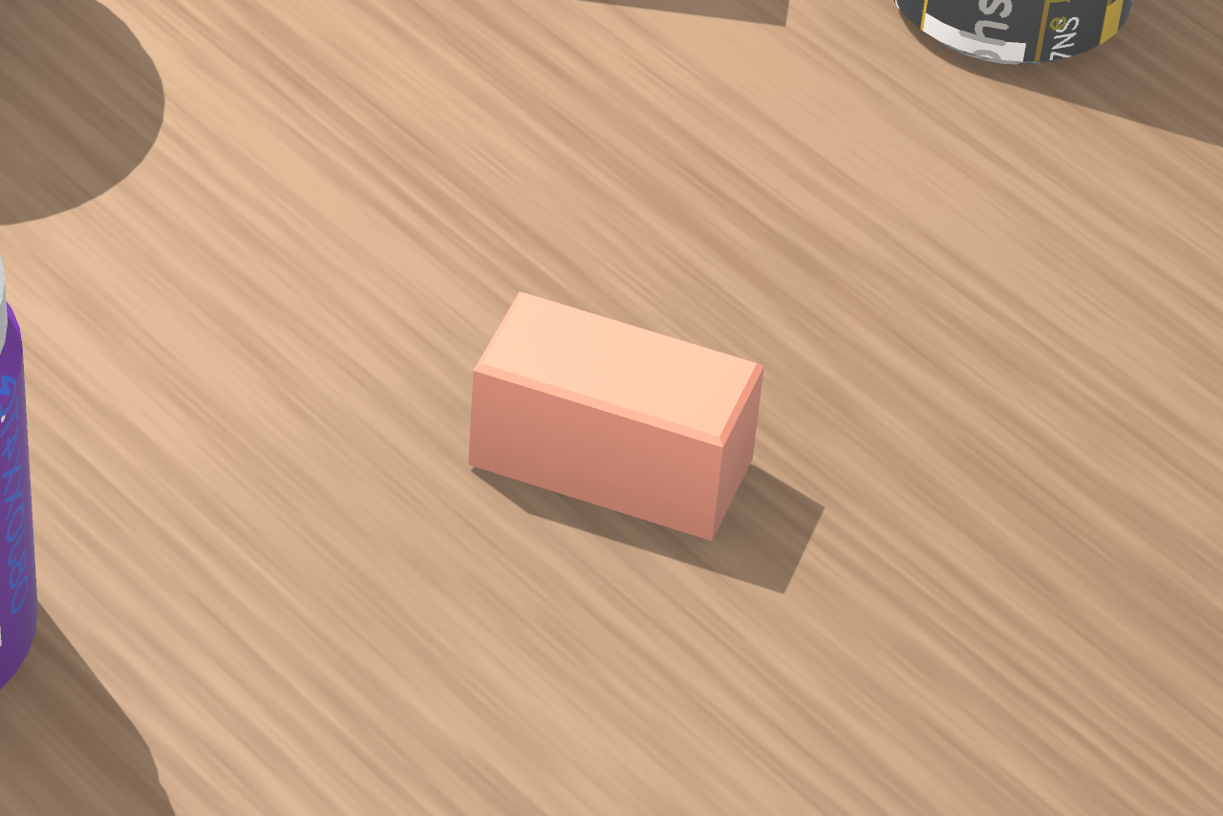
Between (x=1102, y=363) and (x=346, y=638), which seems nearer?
(x=346, y=638)

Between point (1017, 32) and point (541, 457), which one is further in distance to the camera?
point (1017, 32)

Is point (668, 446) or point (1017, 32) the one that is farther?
point (1017, 32)

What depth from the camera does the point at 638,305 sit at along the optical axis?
895 mm

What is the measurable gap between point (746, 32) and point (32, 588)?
0.855ft

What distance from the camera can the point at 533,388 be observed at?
2.728 ft

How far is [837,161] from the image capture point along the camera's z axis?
0.935 metres

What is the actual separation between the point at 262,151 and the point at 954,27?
17.0cm

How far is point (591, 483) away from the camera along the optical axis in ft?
2.770

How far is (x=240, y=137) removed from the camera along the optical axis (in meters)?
0.927

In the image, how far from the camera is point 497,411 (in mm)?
840

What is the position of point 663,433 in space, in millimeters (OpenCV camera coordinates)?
(11, 5, 826)

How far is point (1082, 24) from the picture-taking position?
3.124ft

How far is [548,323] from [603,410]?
0.088 feet

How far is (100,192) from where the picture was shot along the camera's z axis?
0.911 metres

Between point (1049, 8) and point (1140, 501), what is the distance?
0.143 meters

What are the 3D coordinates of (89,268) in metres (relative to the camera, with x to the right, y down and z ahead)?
(-0.118, -0.032, 0.893)

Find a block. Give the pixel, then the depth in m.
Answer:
(614, 415), 0.828 m
